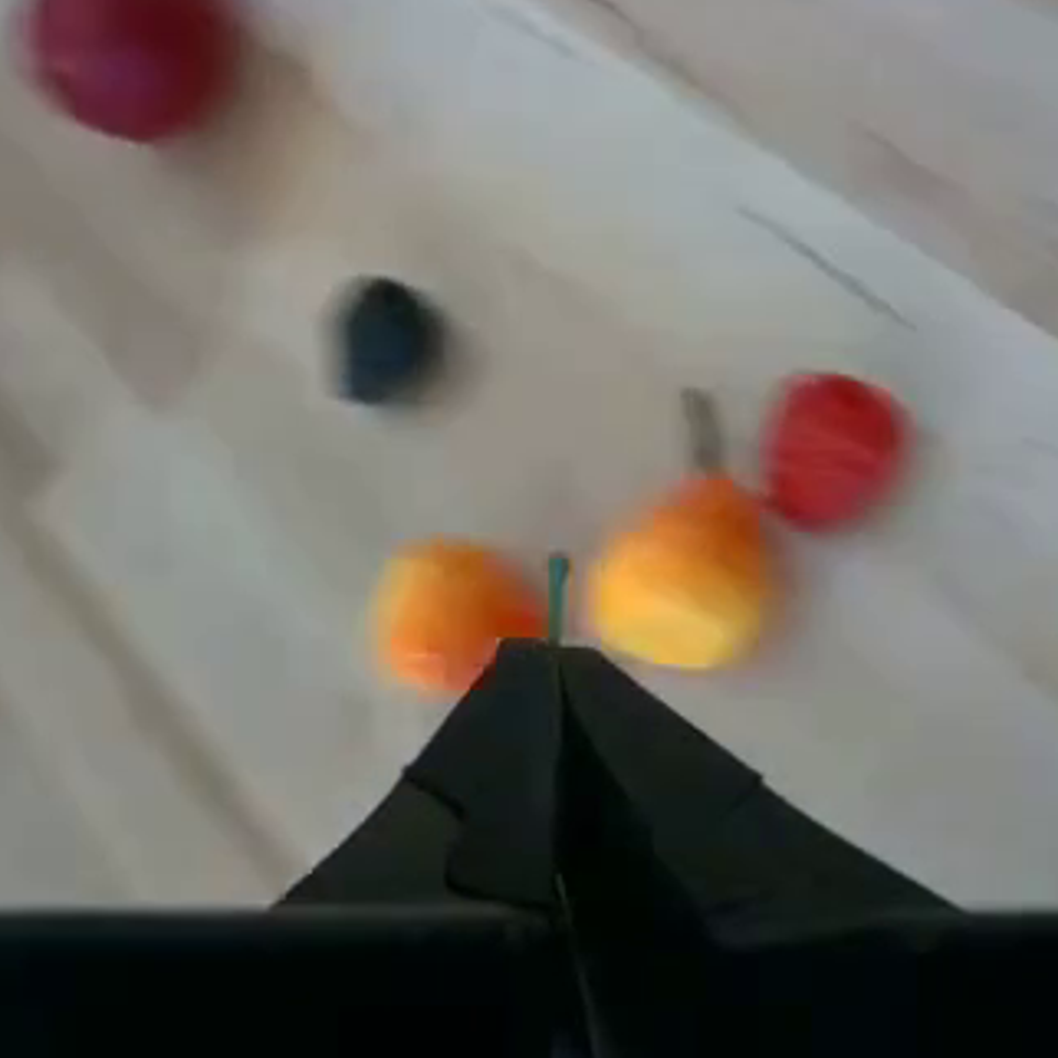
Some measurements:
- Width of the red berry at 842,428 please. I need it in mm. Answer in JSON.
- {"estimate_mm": 21}
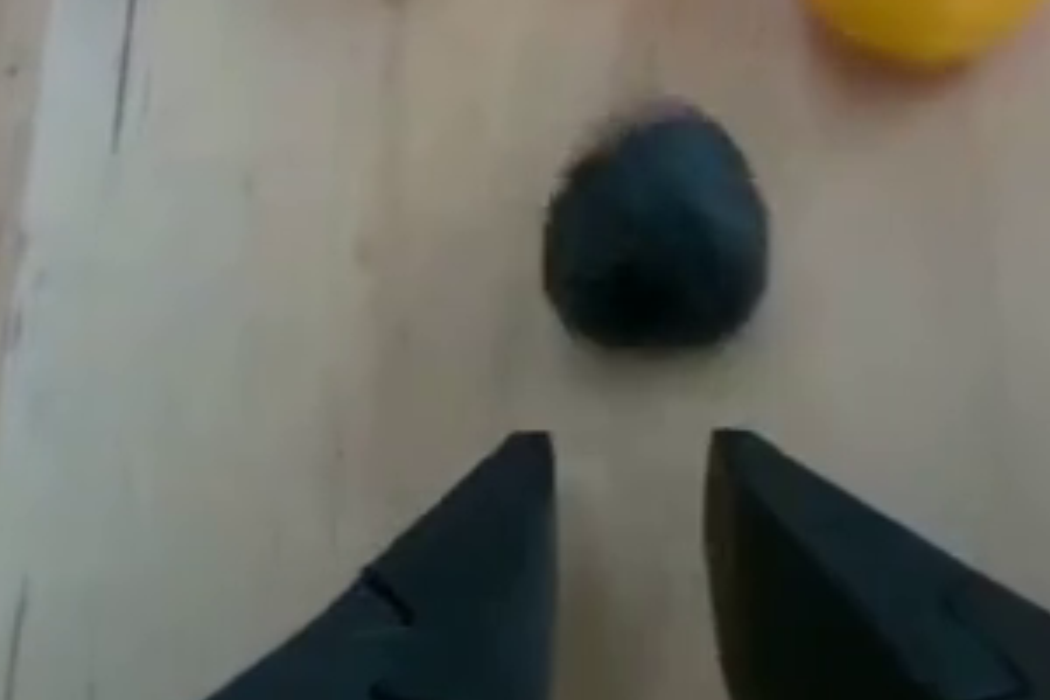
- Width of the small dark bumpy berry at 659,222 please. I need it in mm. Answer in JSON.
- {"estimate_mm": 22}
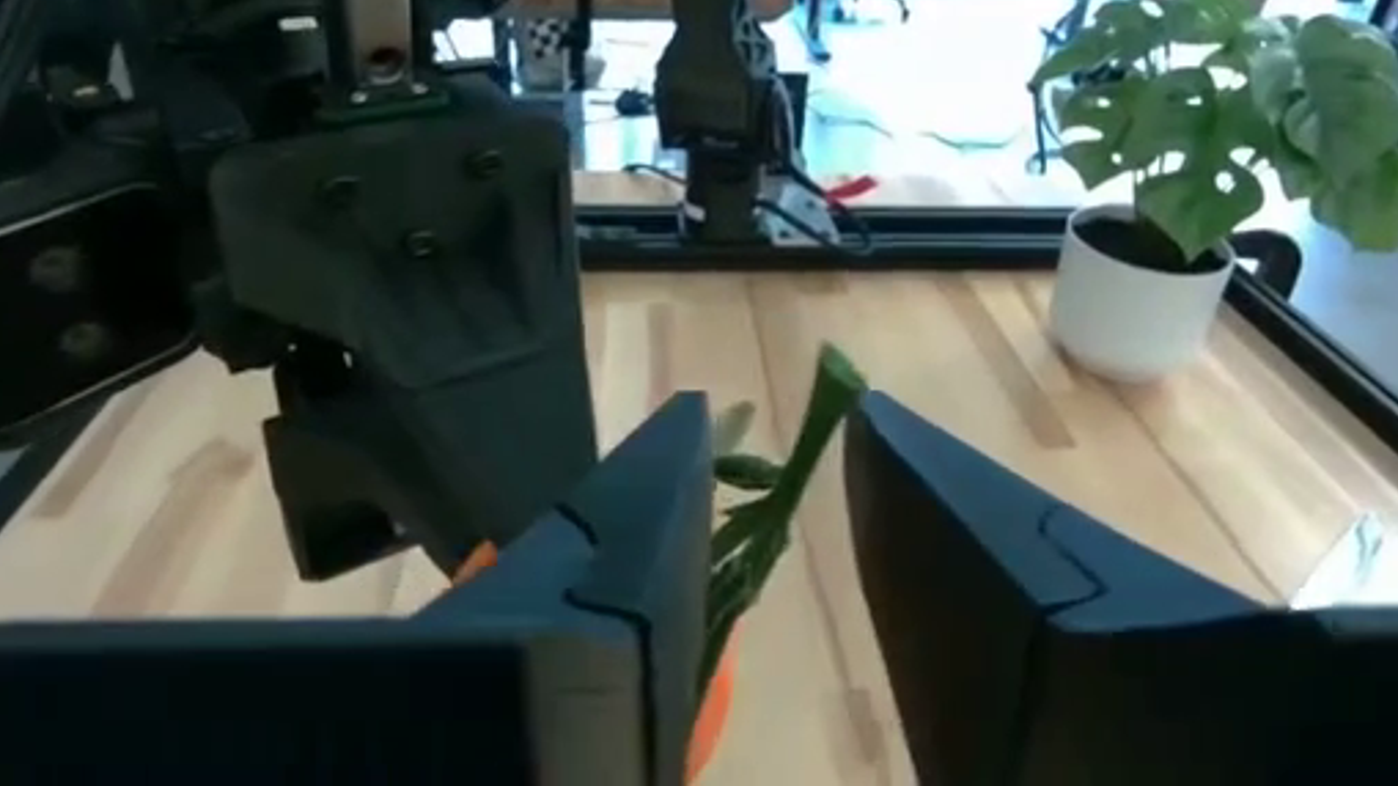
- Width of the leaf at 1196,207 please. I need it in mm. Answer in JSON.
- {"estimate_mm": 43}
